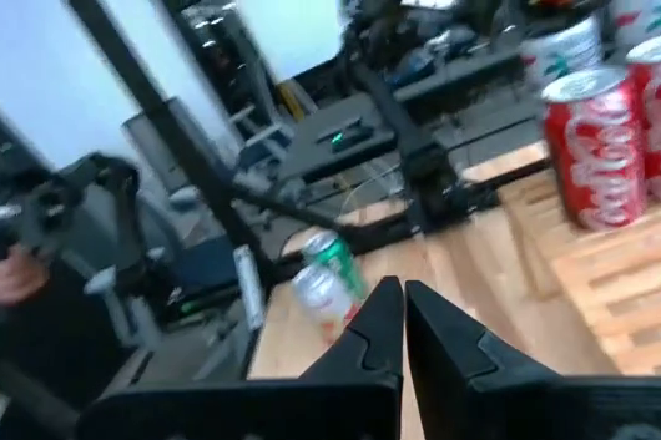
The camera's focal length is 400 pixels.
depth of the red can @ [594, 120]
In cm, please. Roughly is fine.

28

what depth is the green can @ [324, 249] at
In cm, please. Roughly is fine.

60

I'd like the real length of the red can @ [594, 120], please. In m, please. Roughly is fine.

0.13

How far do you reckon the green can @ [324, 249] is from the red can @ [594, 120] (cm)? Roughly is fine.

41

